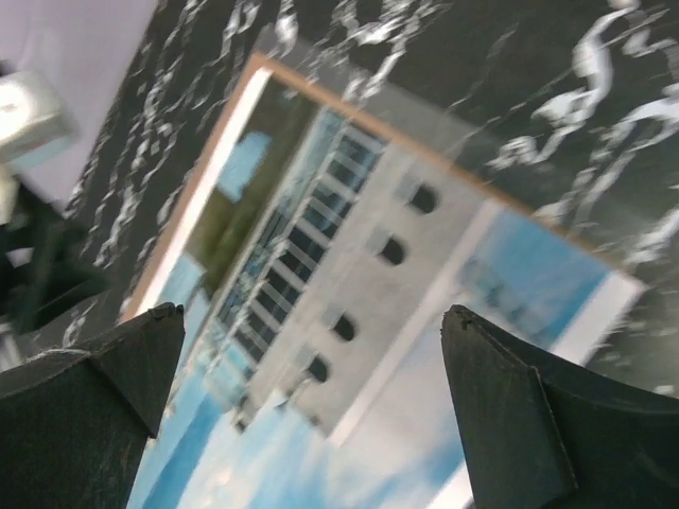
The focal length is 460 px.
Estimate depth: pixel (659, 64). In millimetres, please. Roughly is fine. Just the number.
228
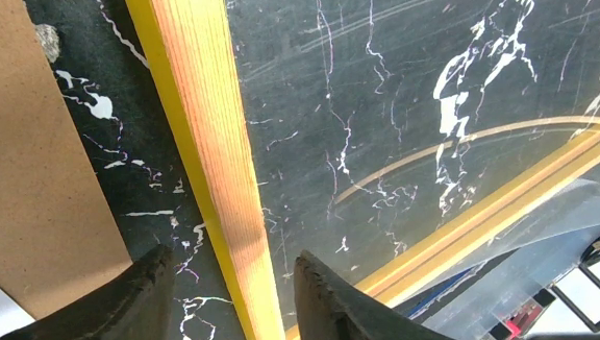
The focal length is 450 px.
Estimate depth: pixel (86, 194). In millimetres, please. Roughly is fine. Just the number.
118
